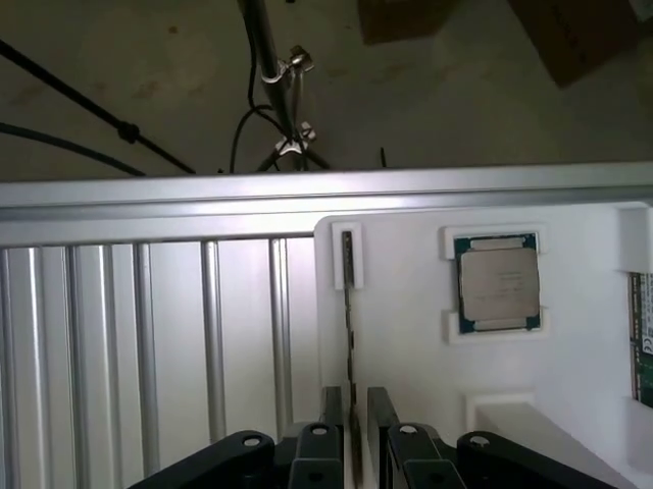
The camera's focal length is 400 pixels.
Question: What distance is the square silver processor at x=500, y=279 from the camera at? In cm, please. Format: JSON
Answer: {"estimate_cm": 21.3}

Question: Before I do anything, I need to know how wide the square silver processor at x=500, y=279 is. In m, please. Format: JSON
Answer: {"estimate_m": 0.042}

